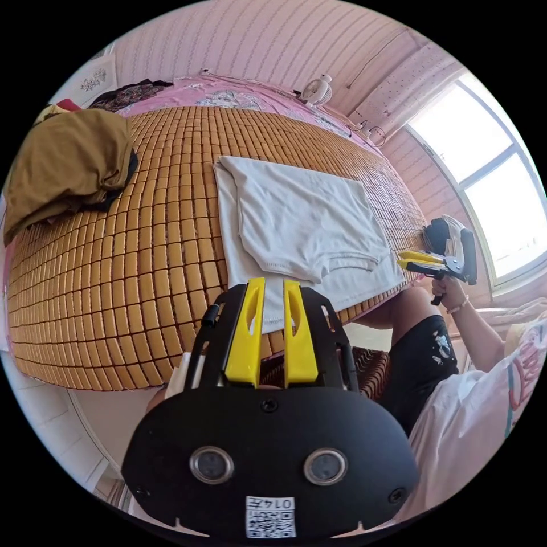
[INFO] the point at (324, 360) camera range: 6.6 centimeters.
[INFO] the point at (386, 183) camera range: 67.4 centimeters.
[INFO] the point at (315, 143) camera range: 50.8 centimeters.
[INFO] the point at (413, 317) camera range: 38.2 centimeters.
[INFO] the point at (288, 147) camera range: 42.4 centimeters.
